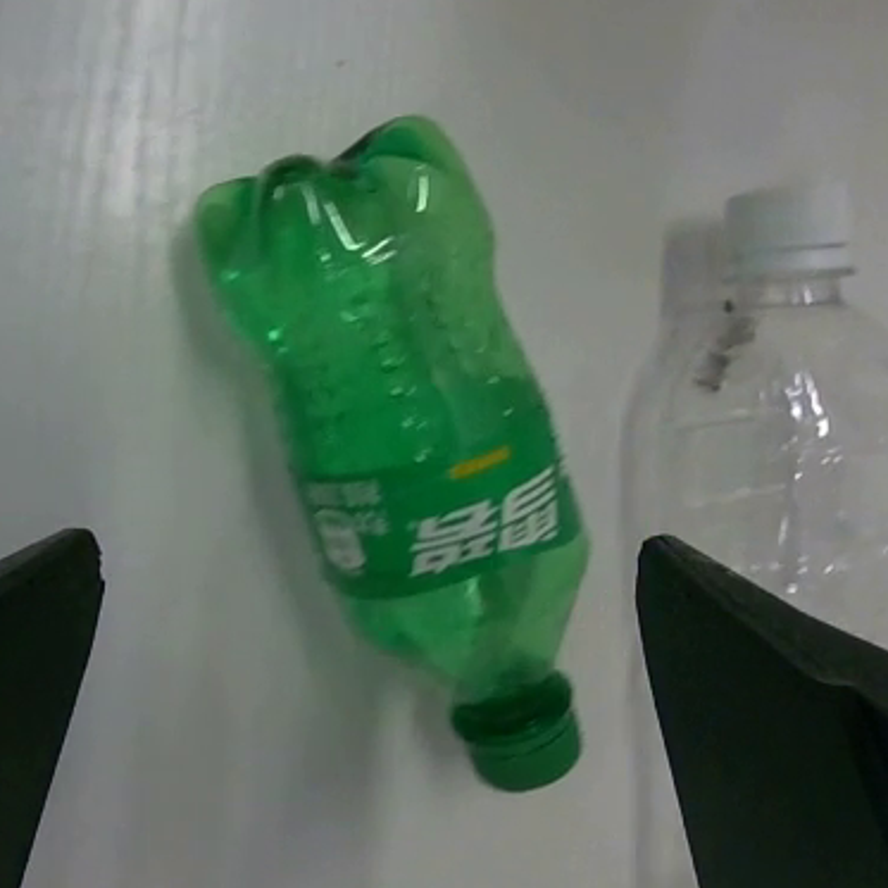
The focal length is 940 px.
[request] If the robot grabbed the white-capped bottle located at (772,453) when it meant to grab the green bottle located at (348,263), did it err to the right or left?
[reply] right
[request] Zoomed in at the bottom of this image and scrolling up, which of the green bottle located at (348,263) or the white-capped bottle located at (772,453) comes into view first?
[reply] the white-capped bottle
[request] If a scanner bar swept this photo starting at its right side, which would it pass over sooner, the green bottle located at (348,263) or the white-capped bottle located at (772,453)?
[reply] the white-capped bottle
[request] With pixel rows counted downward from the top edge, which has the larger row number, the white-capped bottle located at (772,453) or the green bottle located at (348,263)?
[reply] the white-capped bottle
